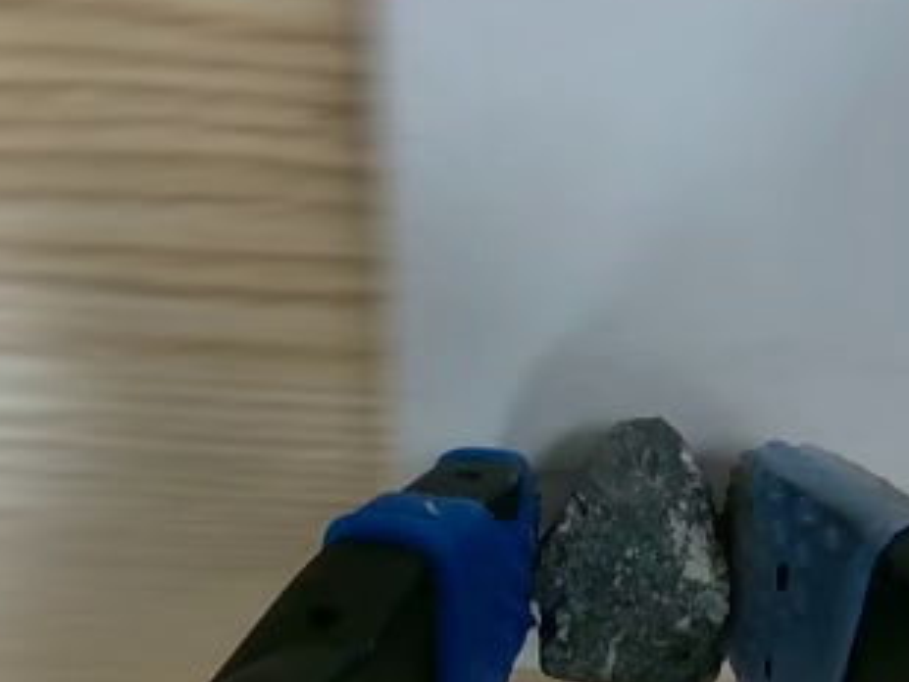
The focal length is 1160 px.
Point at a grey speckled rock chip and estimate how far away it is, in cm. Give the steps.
Location: (633, 557)
Opposite edges: (540, 547), (725, 562)
Apparent span = √((725 − 540)² + (562 − 547)²) = 186 px
Real span ≈ 2.1 cm
Distance = focal length × real span / apparent span = 1160 × 2.1 / 186 = 13.1 cm
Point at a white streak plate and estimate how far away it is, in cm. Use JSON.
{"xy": [754, 121], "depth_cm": 10.2}
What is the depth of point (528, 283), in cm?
11.3
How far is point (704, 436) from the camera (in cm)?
12.2
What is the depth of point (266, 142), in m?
0.116
